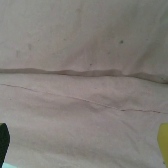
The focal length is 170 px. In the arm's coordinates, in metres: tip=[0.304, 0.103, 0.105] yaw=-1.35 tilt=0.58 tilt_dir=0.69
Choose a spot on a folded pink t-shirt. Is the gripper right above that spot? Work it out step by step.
Folded pink t-shirt: pixel (82, 97)
Where the gripper would land: (107, 105)
Gap right in the image ≈ -0.028 m
Gap up in the image ≈ 0.009 m
Image right, in the arm's axes = (cos(yaw), sin(yaw)) = (cos(-1.35), sin(-1.35)) = (0.219, -0.976)
Image up, in the arm's axes = (-sin(yaw), cos(yaw)) = (0.976, 0.219)
Move = gap right × image right + gap up × image up = -0.028 × (0.219, -0.976) + 0.009 × (0.976, 0.219) = (0.003, 0.029) m
New position = tip + move = (0.304, 0.103) + (0.003, 0.029) = (0.307, 0.132) m
Length of the move = √(0.003² + 0.029²) = 0.029 m
Lined up (within 0.02 m)? 0.029 ≥ 0.02, so no
